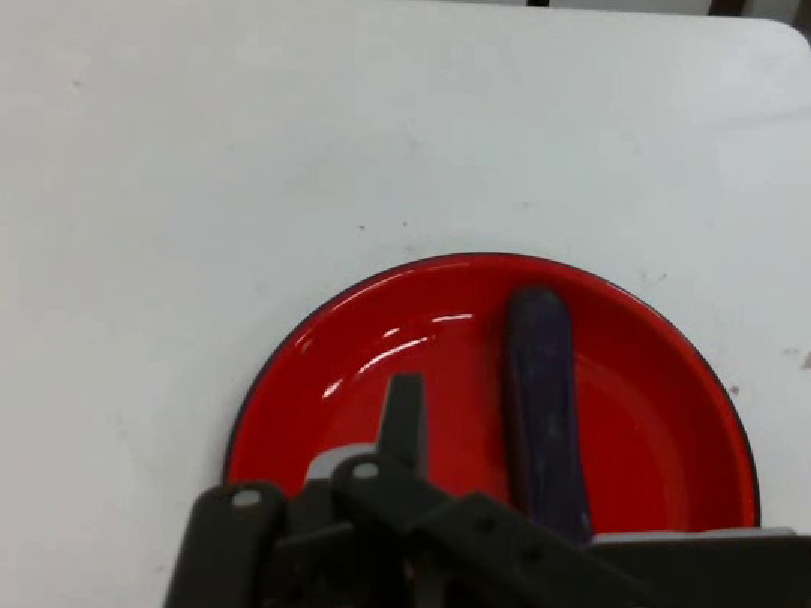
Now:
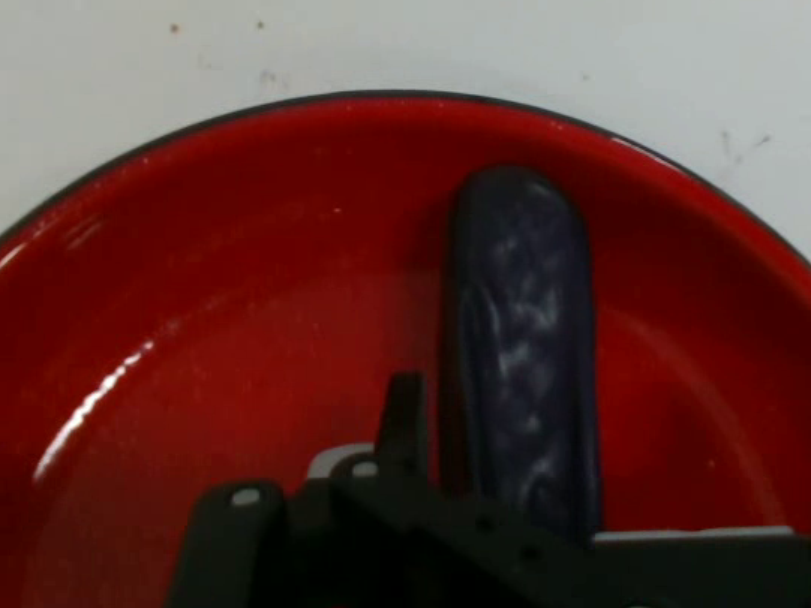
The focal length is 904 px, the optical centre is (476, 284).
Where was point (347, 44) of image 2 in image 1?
[447, 231]
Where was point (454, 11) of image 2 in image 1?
[501, 213]
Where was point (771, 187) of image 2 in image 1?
[667, 298]
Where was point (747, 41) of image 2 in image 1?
[654, 226]
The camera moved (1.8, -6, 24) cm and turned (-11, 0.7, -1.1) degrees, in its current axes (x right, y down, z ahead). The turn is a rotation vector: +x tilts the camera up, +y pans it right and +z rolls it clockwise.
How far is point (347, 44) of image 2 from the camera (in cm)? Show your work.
Match in image 1: (447, 231)
Lens distortion: small
With the camera's turn undone = (447, 231) rotated by (11, -0.7, 1.1) degrees = (438, 52)
Parallax in x = 438 − 347 = 91 px
Pixels from centre = 438 − 476 = -38 px
Depth = (focal length × move right − pixels from centre × move ahead) ÷ parallax = (904 × 1.8 − (-38) × 24) ÷ 91 = (1627.2 − (-912)) ÷ 91 = 2539.2 ÷ 91 = 27.9 cm
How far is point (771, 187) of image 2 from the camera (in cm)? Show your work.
Match in image 1: (667, 298)
Lens distortion: small
With the camera's turn undone = (667, 298) rotated by (11, -0.7, 1.1) degrees = (660, 127)
Parallax in x = 660 − 771 = -111 px
Pixels from centre = 660 − 476 = 184 px
Depth = (focal length × move right − pixels from centre × move ahead) ÷ parallax = (904 × 1.8 − 184 × 24) ÷ (-111) = (1627.2 − 4416) ÷ (-111) = -2788.8 ÷ (-111) = 25.1 cm
